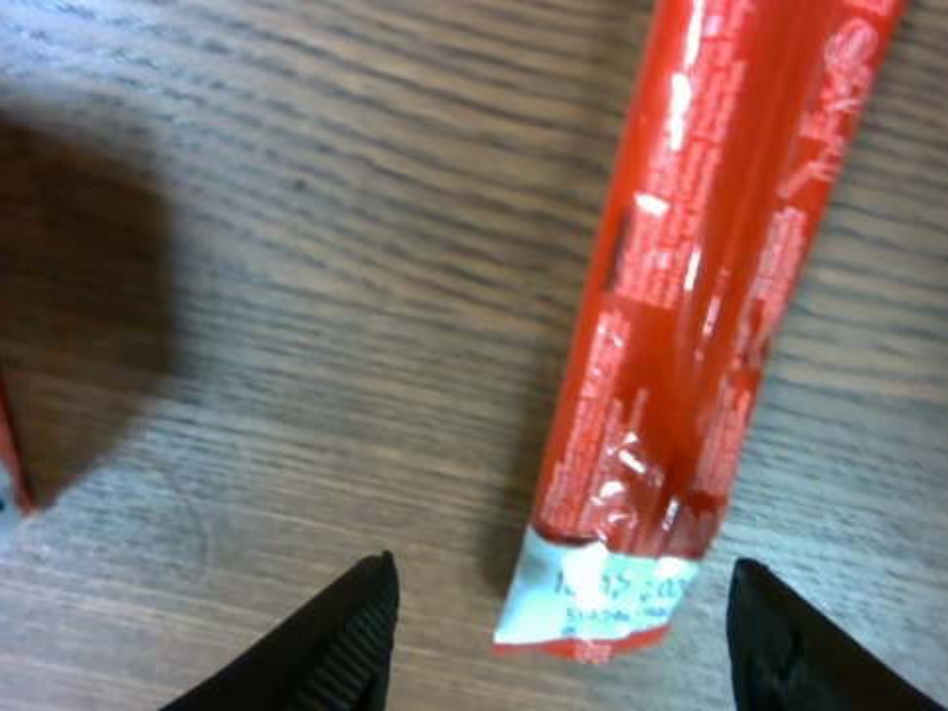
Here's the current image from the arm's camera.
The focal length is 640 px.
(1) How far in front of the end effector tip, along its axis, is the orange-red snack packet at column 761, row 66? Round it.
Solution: 0.01 meters.
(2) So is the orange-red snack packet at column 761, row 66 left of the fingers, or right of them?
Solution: Right.
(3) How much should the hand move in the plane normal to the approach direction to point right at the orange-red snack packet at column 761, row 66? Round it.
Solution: 0.02 meters right, then 0.07 meters up.
